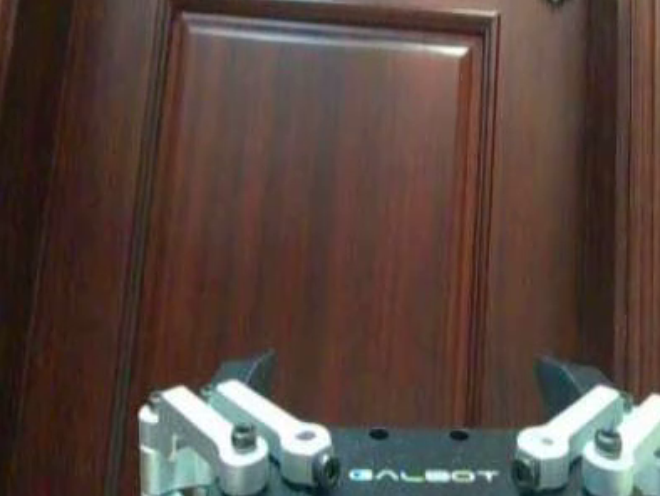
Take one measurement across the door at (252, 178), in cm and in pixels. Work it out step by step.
True size ≈ 67.5 cm
Edges: (52, 174), (582, 185)
Apparent size = √((582 − 52)² + (185 − 174)²) = 530 px
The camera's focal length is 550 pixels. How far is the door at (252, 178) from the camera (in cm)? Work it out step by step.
Distance from the camera = focal length × true size ÷ apparent size = 550 × 67.5 ÷ 530 = 70.0 cm
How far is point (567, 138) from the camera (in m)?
0.686
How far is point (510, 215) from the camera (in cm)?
67.7
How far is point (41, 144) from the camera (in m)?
0.680
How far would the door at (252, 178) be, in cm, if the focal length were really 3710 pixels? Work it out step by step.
Distance from the camera = focal length × true size ÷ apparent size = 3710 × 67.5 ÷ 530 = 472.5 cm
